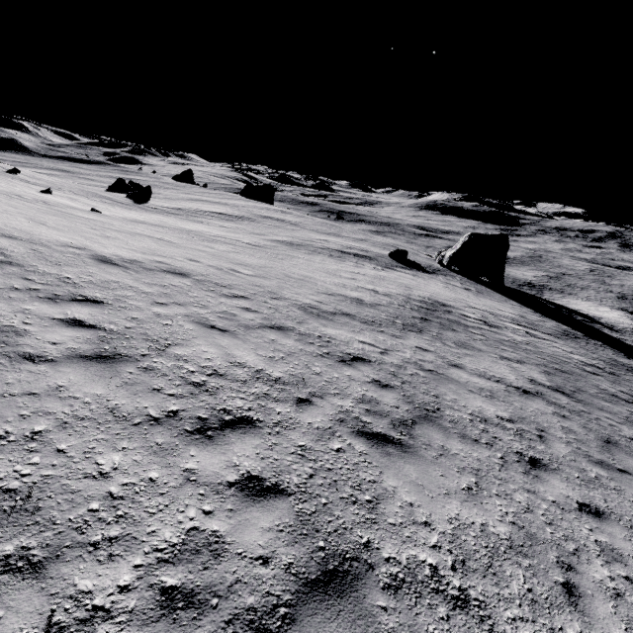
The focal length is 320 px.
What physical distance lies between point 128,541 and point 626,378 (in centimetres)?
2250

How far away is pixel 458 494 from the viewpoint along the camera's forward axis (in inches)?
187

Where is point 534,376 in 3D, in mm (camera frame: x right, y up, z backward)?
(7978, -2189, -11578)

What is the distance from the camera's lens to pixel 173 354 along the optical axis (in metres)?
5.41

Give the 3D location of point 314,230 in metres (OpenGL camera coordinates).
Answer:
(-0.36, 12.44, -46.03)

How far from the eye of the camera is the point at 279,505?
137 inches

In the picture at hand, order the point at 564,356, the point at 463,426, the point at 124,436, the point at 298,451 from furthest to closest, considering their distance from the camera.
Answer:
the point at 564,356 > the point at 463,426 > the point at 298,451 > the point at 124,436

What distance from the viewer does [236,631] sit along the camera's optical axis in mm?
2393

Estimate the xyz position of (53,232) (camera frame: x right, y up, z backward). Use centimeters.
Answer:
(-815, 259, -982)

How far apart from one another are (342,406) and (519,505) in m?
3.16

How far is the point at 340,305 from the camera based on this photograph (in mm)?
13180

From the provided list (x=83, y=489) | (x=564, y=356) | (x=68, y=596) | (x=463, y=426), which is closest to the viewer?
(x=68, y=596)

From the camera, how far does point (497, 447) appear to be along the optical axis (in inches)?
250

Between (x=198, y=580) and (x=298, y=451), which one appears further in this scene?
(x=298, y=451)

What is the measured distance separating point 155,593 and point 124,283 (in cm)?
690

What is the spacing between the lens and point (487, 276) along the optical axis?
130 ft

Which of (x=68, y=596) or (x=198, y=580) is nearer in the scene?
(x=68, y=596)

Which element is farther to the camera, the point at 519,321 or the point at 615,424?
the point at 519,321

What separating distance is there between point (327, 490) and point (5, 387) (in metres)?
3.89

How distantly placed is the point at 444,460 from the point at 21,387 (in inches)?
240

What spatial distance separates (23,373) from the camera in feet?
12.6

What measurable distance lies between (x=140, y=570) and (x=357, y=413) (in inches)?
155

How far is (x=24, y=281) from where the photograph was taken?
6.00 m
